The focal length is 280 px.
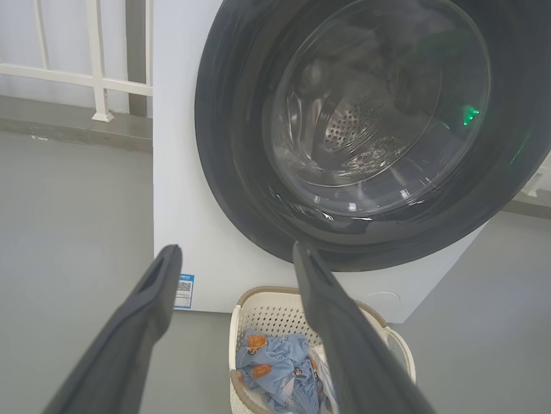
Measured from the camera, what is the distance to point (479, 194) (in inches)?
17.27

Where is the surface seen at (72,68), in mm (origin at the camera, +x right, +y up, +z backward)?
(-737, 506, -922)

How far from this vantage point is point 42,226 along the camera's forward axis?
654mm

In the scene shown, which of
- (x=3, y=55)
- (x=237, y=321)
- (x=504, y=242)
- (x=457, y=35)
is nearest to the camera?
(x=457, y=35)

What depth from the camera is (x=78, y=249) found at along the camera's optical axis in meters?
0.631

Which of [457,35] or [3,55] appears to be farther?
[3,55]

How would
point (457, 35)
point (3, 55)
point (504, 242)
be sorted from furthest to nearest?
1. point (504, 242)
2. point (3, 55)
3. point (457, 35)

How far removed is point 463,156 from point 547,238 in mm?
1237

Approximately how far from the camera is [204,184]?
1.295 ft

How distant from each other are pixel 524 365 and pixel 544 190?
46.41 inches

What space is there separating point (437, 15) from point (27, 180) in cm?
105.5

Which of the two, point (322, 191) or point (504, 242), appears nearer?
point (322, 191)

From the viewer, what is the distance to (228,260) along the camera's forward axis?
1.618ft

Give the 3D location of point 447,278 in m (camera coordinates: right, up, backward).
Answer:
(0.513, -0.212, -0.898)

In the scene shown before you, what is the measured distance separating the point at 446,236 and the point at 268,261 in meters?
0.288

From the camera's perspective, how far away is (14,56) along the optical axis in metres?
0.875

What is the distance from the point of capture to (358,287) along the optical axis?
594 mm

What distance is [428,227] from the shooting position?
466mm

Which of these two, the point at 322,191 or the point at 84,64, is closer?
the point at 322,191

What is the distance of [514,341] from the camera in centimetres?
75.2

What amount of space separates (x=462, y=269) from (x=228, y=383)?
2.690 ft

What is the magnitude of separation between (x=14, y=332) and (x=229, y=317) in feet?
1.315

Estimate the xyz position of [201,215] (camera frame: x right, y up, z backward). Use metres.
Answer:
(-0.115, -0.013, -0.425)
